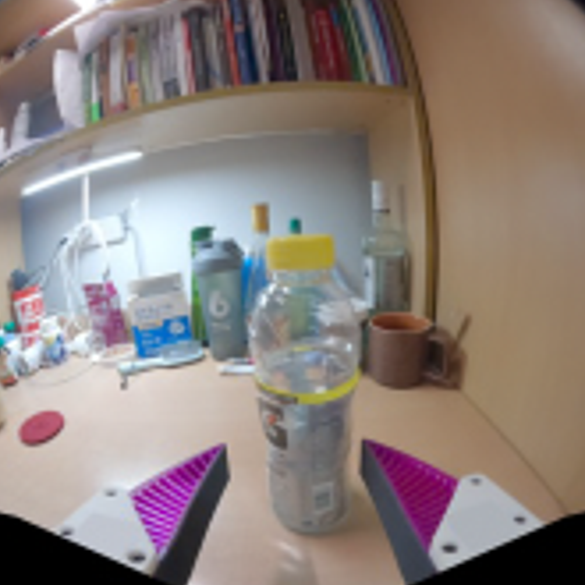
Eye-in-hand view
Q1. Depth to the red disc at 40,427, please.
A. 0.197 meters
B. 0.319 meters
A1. B

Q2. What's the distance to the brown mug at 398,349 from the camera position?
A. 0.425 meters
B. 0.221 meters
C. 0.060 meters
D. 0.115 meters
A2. A

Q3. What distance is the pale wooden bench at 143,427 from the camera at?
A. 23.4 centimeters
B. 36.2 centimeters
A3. B

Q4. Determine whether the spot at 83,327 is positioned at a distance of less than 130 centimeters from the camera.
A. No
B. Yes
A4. B

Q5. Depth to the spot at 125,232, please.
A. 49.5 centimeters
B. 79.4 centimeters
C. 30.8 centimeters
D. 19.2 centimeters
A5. B

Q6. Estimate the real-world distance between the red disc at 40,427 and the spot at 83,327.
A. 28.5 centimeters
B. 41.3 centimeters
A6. B

